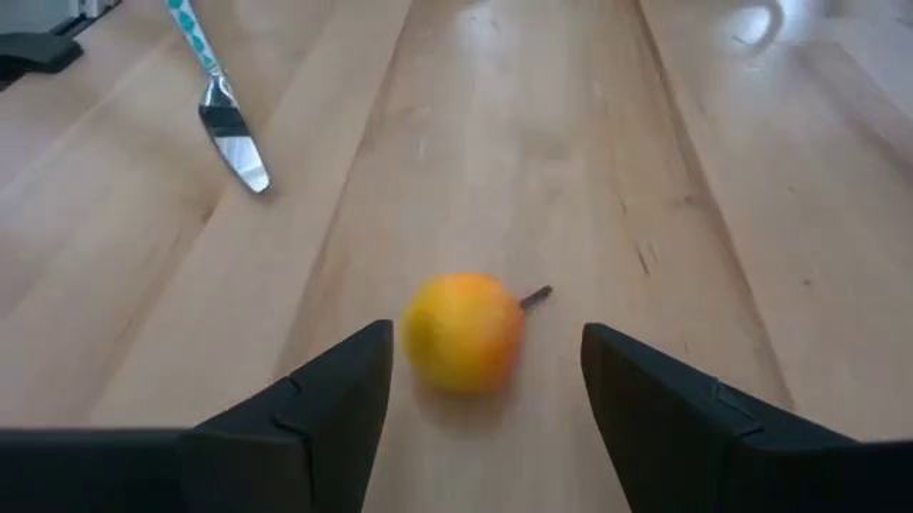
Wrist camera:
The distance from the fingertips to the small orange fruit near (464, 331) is 1.0 centimeters.
